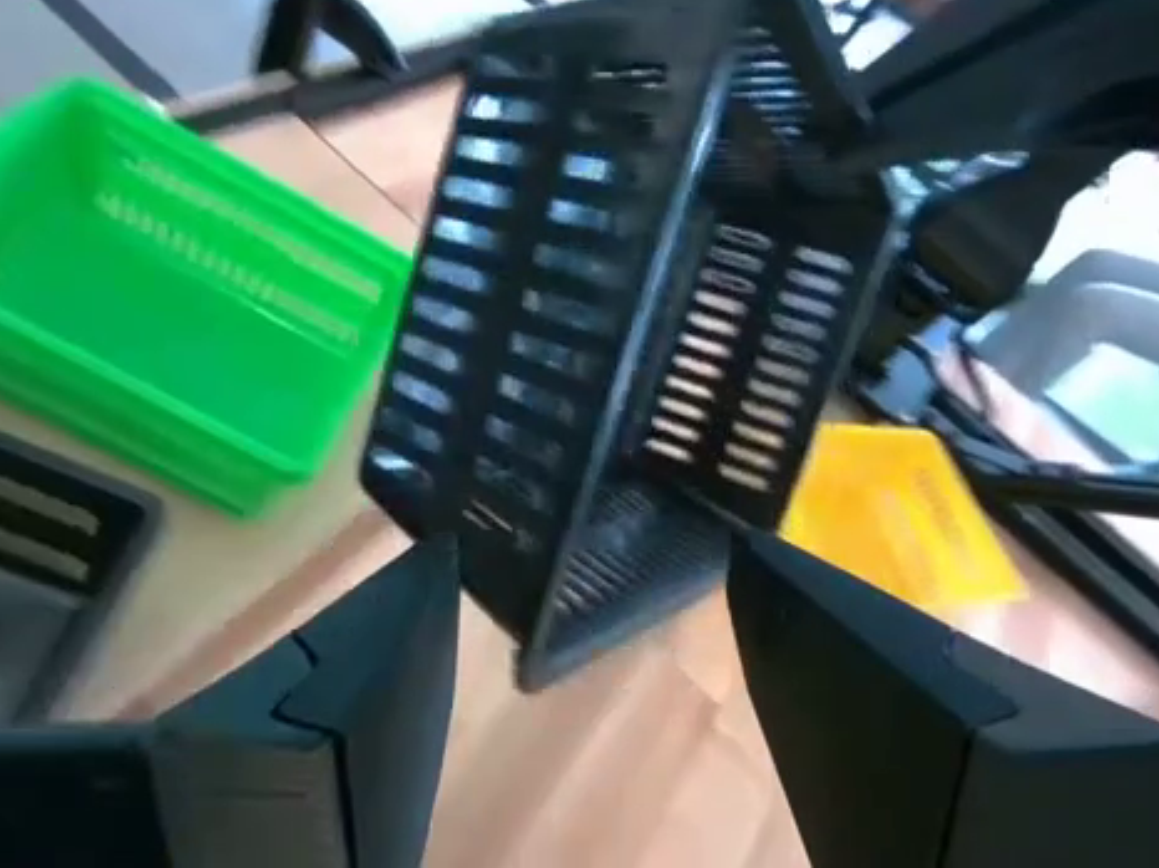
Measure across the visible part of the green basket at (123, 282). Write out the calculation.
Physical span ≈ 11.7 cm
Edges: (37, 412), (193, 137)
Span in pixels = √((193 - 37)² + (412 - 137)²) = 316 px
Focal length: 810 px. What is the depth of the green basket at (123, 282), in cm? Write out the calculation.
Depth = focal length · physical span / span in pixels = 810 · 11.7 / 316 = 30.0 cm
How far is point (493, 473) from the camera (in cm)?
12.3
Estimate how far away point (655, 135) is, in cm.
10.8
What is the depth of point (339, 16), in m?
0.531
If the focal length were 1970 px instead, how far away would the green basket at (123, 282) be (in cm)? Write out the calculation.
Depth = focal length · physical span / span in pixels = 1970 · 11.7 / 316 = 72.9 cm
